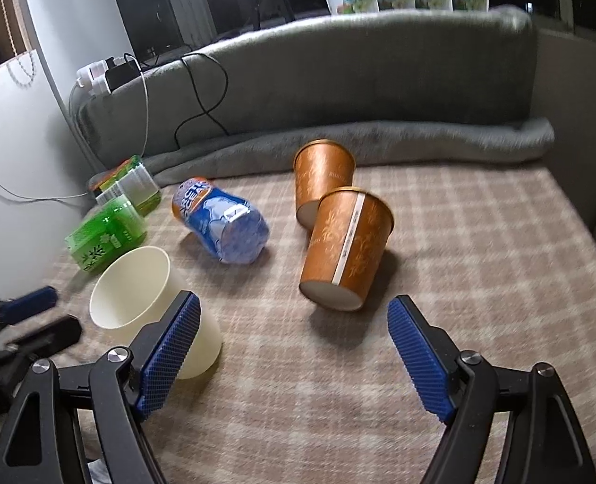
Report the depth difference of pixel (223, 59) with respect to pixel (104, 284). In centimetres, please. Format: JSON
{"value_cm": 16.0}
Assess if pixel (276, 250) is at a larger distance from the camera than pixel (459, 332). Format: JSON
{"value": true}
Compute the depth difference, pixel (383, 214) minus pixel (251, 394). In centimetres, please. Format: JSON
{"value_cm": 3.6}
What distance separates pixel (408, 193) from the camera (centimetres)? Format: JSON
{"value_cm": 32.6}
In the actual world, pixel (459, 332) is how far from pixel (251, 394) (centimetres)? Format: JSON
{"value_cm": 16.6}
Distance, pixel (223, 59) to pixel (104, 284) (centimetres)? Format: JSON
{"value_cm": 33.8}
